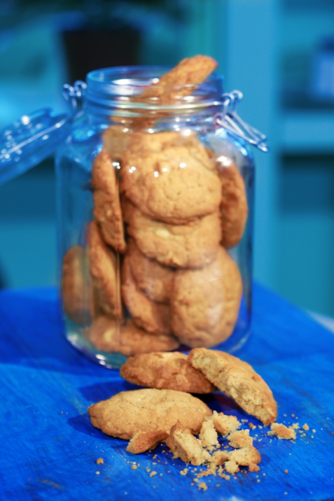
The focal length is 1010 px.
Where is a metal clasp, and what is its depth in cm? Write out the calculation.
Location: (238, 122)
Opposite edges: (222, 95), (265, 151)
Span in pixels = sqrt((265 - 222)**2 + (151 - 95)**2) = 71 px
Real span ~ 5.5 cm
Depth = focal length * real span / span in pixels = 1010 * 5.5 / 71 = 78.2 cm
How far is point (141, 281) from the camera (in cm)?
72.8
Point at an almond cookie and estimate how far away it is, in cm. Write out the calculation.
Location: (148, 412)
Opposite edges: (90, 415), (209, 409)
Span in pixels = sqrt((209 - 90)**2 + (415 - 409)**2) = 119 px
Real span ~ 7.8 cm
Depth = focal length * real span / span in pixels = 1010 * 7.8 / 119 = 66.2 cm
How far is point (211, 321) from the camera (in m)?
0.739
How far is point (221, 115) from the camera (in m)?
0.768
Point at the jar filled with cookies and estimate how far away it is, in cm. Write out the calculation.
Location: (156, 213)
Opposite edges: (151, 351), (164, 68)
Span in pixels = sqrt((164 - 151)**2 + (351 - 68)**2) = 283 px
Real span ~ 20.7 cm
Depth = focal length * real span / span in pixels = 1010 * 20.7 / 283 = 73.9 cm
